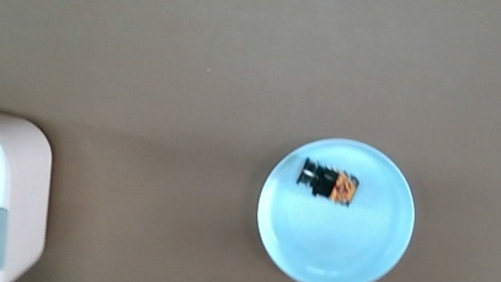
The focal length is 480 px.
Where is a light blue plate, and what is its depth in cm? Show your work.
Location: (329, 245)
Endpoints: (257, 214), (414, 214)
Span in the image = 414 - 257 = 157 px
Actual span: about 18.6 cm
Distance from the camera = focal length * actual span / span in the image = 480 * 18.6 / 157 = 56.9 cm
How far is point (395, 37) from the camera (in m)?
0.535
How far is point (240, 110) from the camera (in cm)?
56.1
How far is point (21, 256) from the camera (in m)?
0.527
